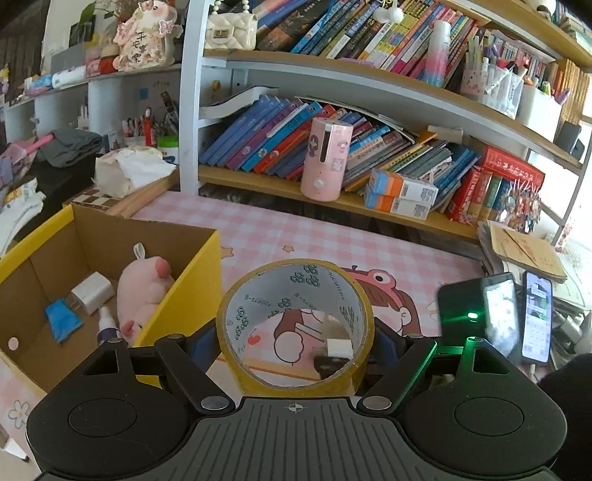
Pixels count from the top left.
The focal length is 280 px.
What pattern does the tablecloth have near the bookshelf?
Pink and white checks
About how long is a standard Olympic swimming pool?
50 metres
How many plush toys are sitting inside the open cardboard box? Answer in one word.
One
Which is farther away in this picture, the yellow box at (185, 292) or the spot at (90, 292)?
The spot at (90, 292).
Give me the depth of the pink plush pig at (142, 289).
26 cm.
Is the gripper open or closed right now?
It is closed around the object it is holding.
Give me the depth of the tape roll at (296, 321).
34 cm.
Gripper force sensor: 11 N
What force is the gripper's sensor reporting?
The gripper's force sensor reads 11 N.
